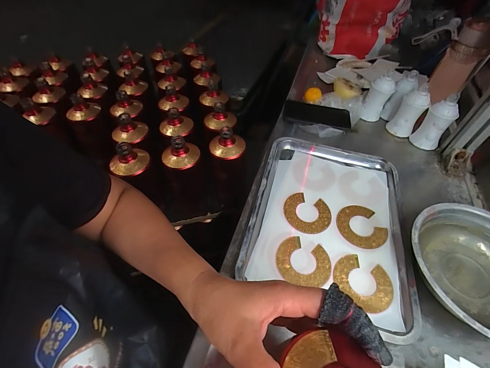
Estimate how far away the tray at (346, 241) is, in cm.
43.7
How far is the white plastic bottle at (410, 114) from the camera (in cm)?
58.7
